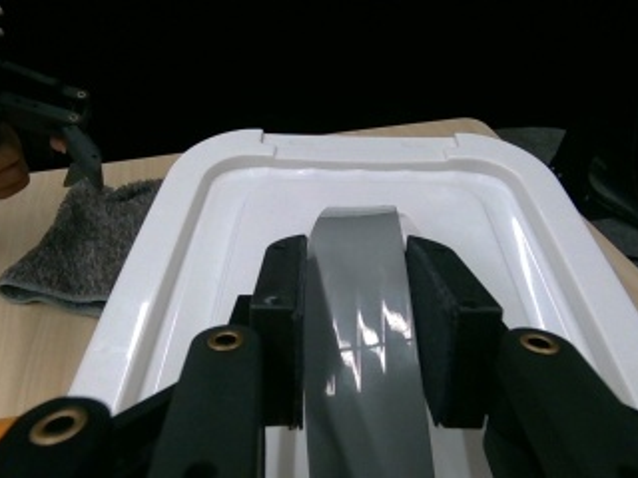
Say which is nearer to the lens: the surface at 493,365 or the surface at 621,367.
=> surface at 493,365
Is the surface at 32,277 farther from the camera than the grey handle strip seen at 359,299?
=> yes
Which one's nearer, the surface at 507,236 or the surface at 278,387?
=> surface at 278,387
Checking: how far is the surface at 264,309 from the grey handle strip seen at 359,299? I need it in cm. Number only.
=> 2.4
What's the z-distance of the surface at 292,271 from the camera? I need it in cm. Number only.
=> 8.5
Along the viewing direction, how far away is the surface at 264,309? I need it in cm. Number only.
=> 7.3
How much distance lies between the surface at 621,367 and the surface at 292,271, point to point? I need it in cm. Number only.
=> 9.0
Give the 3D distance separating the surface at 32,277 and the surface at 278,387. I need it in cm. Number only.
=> 35.0
